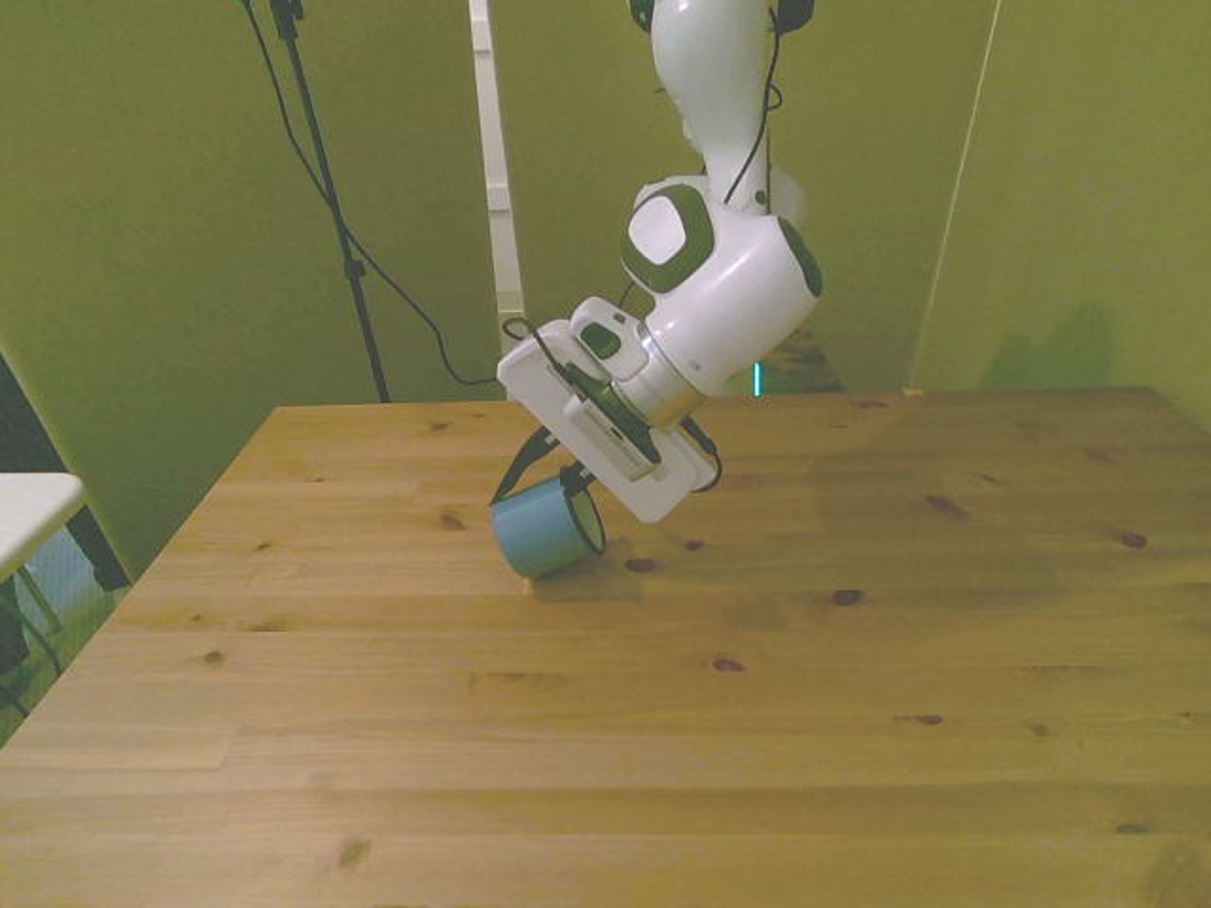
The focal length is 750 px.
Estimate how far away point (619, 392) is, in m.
0.613
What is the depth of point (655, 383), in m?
0.589
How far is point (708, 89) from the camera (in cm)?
69.4
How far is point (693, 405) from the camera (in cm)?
61.0
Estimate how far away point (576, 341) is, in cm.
60.2
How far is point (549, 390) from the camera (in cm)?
62.9
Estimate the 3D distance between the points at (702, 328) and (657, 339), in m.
0.037
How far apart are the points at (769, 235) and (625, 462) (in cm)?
21.9
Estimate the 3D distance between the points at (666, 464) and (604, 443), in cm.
5.7
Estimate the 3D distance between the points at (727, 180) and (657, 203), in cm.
15.4
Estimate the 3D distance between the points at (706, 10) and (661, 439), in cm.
38.2
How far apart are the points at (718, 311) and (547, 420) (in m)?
0.174
